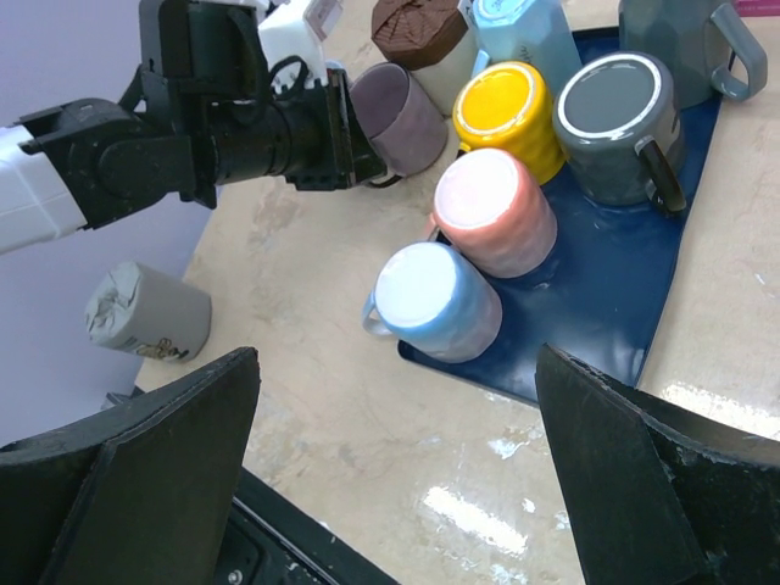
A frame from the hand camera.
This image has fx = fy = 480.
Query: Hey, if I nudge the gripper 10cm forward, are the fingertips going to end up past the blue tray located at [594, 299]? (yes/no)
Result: No
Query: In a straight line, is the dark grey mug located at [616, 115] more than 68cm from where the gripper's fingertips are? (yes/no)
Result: No
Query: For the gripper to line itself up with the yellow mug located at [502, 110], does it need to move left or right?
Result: Right
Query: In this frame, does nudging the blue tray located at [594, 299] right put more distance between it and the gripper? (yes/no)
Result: Yes
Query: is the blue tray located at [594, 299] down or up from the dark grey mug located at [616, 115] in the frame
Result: Down
